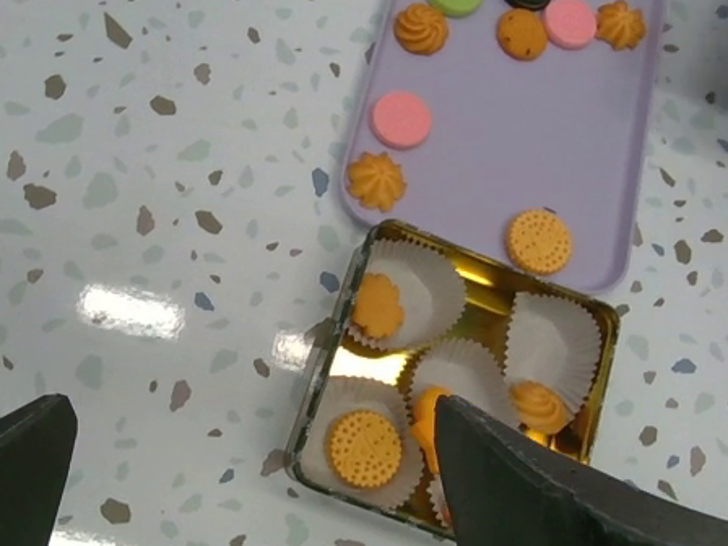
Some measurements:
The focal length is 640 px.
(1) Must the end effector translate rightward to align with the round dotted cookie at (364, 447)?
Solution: yes
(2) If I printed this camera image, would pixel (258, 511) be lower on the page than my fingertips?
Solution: yes
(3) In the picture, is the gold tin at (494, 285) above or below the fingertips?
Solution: above
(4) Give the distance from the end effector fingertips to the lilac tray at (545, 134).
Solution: approximately 41.9 centimetres
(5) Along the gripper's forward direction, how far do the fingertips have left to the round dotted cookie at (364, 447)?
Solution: approximately 11.5 centimetres
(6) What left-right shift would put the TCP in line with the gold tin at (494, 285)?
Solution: right by 14.7 centimetres
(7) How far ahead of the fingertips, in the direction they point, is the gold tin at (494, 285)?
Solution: approximately 20.5 centimetres
